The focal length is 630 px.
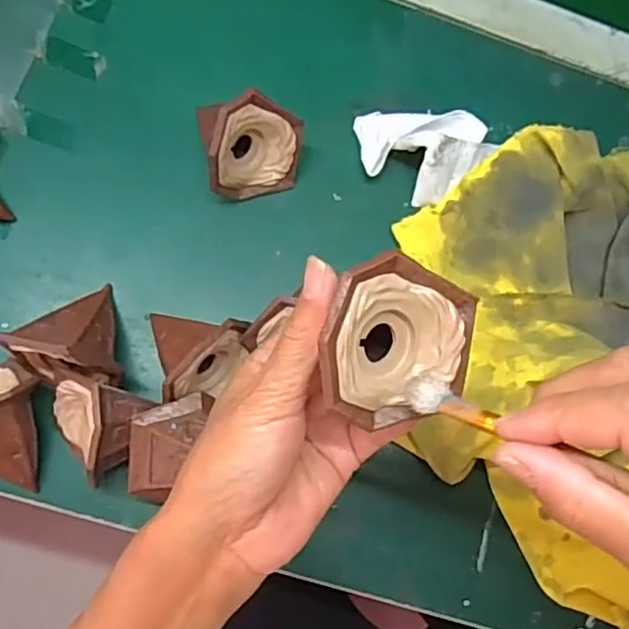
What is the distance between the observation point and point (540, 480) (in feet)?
0.581

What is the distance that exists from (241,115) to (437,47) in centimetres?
16.3

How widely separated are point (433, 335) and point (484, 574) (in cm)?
21.3

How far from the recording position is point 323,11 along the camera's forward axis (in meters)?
0.457

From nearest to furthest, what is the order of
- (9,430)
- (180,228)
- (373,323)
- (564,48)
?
(373,323)
(9,430)
(180,228)
(564,48)

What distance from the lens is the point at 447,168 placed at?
41.3cm

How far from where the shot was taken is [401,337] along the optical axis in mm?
245

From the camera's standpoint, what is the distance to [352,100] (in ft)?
1.450

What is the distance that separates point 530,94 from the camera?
0.448 meters

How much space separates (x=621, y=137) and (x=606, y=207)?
0.217 feet

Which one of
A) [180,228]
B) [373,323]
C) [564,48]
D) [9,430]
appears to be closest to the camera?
[373,323]

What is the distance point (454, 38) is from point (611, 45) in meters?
0.125

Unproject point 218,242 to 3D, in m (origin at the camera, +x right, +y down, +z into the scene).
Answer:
(-0.061, -0.045, 0.421)

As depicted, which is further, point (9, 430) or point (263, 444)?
point (9, 430)

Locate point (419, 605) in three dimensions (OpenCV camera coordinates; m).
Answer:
(0.065, 0.181, 0.371)

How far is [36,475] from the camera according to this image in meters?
0.375

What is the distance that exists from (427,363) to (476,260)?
193 millimetres

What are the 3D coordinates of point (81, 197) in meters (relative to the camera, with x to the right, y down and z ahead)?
(-0.146, -0.073, 0.423)

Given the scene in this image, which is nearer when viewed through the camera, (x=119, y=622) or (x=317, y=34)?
(x=119, y=622)

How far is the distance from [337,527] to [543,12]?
1.311 feet

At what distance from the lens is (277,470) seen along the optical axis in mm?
243

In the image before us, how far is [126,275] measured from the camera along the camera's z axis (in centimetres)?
41.1
